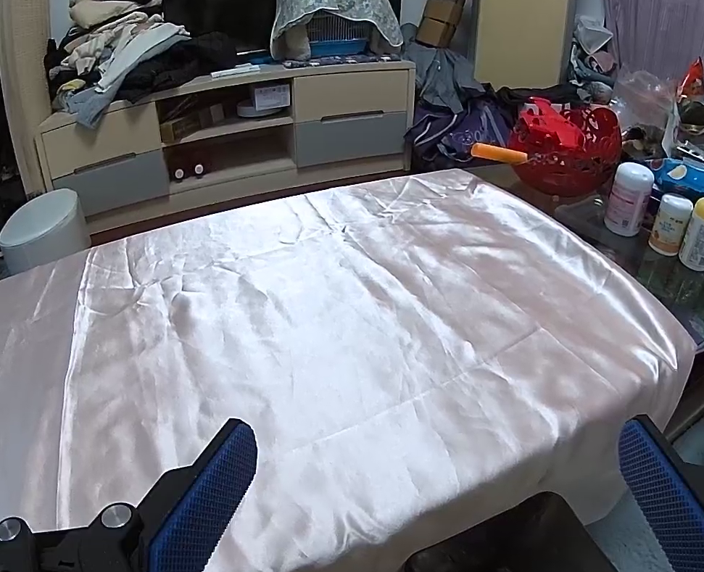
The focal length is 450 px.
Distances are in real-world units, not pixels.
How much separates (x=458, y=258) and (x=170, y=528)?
1.622ft

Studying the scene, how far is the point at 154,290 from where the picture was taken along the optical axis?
0.506m

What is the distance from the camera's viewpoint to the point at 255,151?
5.834 ft

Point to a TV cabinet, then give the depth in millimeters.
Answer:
(222, 134), 1580 millimeters

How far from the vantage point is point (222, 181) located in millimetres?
1638

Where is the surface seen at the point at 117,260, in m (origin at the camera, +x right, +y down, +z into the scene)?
(-0.331, -0.036, 0.564)

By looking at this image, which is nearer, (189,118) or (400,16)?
(189,118)

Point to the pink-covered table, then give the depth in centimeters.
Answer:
(295, 322), 44.9 centimeters

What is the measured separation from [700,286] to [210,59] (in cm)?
168.8

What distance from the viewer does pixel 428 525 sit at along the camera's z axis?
0.949 feet

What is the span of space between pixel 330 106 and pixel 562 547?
159.1 cm

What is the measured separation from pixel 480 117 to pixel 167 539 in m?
1.910

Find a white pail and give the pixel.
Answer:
(45, 228)

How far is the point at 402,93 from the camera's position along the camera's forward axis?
1663 mm

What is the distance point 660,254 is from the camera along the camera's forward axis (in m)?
0.537

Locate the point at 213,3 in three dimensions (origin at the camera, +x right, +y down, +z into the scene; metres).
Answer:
(-0.639, -1.160, 1.543)

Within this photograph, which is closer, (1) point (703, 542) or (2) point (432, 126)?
(1) point (703, 542)

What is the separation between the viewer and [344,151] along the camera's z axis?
1.725 meters

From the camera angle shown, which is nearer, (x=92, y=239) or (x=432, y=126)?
(x=92, y=239)

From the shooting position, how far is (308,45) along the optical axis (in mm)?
1533
